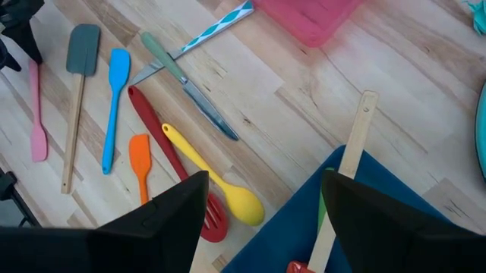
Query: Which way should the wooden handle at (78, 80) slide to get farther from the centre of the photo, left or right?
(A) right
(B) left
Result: (B) left
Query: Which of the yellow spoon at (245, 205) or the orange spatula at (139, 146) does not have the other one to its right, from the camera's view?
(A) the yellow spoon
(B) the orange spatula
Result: (A) the yellow spoon
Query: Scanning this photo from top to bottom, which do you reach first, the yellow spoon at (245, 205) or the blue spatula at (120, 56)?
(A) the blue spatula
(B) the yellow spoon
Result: (A) the blue spatula
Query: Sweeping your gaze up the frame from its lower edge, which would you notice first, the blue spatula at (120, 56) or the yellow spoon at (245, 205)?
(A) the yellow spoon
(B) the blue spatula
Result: (A) the yellow spoon
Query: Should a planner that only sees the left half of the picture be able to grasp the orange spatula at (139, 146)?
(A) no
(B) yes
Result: (B) yes
